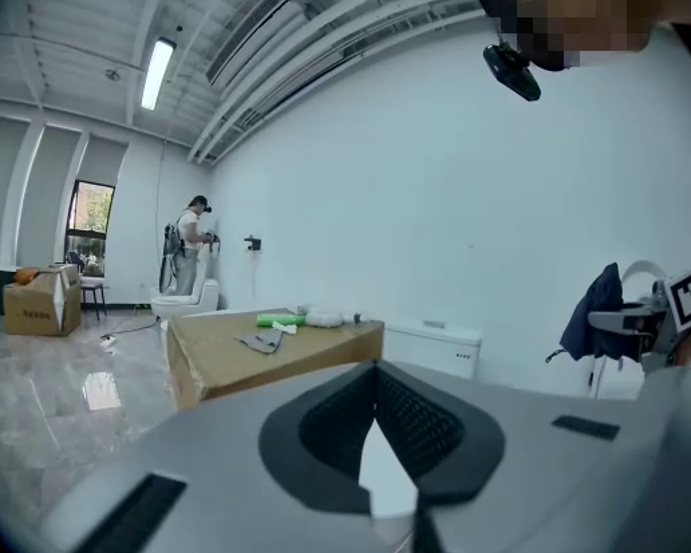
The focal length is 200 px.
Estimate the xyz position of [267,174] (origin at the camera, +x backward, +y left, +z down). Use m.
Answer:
(-1.744, 0.762, -0.948)

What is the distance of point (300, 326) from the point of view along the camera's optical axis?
2.906 ft

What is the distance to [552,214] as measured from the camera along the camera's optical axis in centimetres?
52.4

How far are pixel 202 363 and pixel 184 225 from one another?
88.77 inches

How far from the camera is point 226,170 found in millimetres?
2484

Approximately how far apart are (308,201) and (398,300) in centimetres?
91.9

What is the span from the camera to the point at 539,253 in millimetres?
570

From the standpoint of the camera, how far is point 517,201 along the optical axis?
60.9cm

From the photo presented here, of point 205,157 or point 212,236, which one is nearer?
point 212,236

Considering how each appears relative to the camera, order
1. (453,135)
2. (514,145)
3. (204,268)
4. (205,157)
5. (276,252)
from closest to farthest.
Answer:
(514,145), (453,135), (276,252), (204,268), (205,157)

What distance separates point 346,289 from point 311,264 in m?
0.328

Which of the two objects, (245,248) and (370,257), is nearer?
(370,257)

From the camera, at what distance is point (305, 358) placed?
584 mm

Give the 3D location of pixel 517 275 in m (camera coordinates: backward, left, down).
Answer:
(-0.626, -0.668, 0.005)

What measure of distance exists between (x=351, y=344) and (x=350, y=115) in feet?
4.628

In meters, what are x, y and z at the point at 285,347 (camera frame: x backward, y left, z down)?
(-0.639, 0.194, 0.230)

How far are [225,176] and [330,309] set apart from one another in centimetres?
260.3

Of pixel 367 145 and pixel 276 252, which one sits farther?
pixel 276 252

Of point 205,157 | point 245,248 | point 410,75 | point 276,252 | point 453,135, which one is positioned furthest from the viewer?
point 205,157

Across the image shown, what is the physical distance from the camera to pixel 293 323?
2.878 ft

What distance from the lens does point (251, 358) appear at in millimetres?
533

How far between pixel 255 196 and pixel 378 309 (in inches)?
65.72

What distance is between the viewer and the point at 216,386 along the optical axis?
1.260ft
